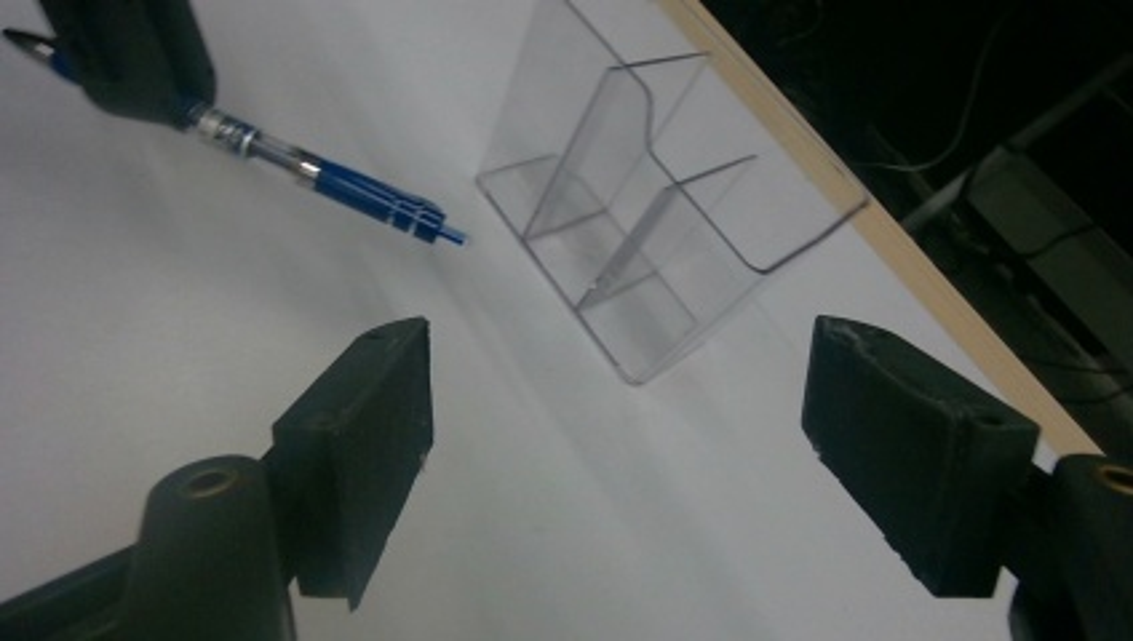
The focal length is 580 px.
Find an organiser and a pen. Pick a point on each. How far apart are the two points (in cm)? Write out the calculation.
Organiser: pixel (658, 204), depth ≈ 19.7 cm
Pen: pixel (391, 206), depth ≈ 19.5 cm
Offset in the image plane ≈ 9.0 cm
Depth offset = 19.7 - 19.5 = 0.2 cm
Distance = √(offset in the image plane² + depth offset²) = √(9.0² + 0.2²) = 9.0 cm
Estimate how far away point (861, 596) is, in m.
0.236
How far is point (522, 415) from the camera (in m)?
0.221
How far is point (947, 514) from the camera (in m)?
0.067
